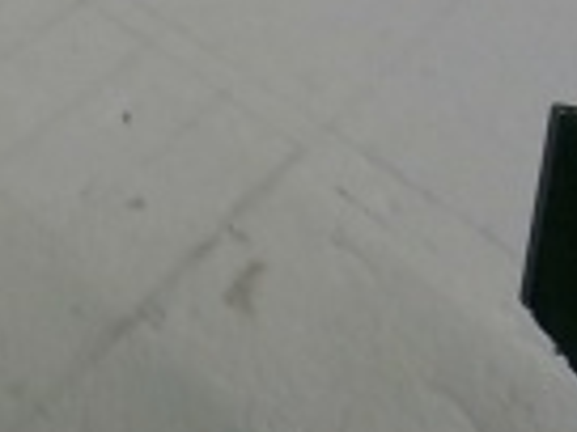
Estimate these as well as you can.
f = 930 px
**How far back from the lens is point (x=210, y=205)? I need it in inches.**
6.8

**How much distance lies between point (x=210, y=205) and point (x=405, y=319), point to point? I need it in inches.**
1.5

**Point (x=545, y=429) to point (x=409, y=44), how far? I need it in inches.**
3.3

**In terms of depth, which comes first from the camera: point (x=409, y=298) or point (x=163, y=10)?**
point (x=409, y=298)

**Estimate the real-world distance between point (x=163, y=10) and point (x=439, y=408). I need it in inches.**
3.8

